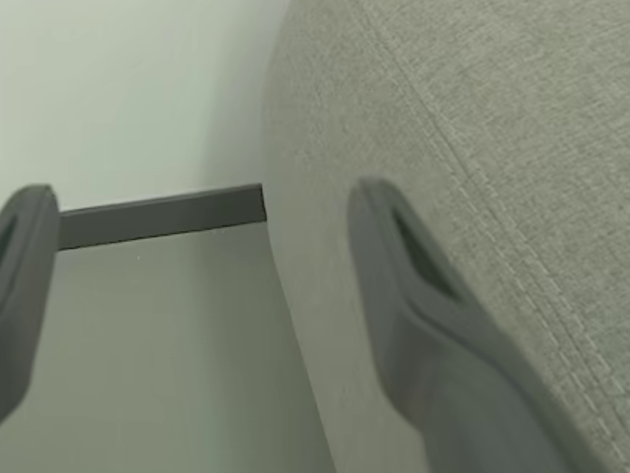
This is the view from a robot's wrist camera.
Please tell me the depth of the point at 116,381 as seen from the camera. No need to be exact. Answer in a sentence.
Its depth is about 56 centimetres.

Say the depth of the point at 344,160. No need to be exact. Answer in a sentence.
I'd say 31 centimetres.

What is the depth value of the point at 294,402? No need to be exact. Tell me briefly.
Close to 56 centimetres.

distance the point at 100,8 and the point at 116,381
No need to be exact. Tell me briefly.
Somewhere around 28 centimetres.

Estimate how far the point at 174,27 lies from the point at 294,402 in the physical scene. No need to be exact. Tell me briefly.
About 29 centimetres apart.

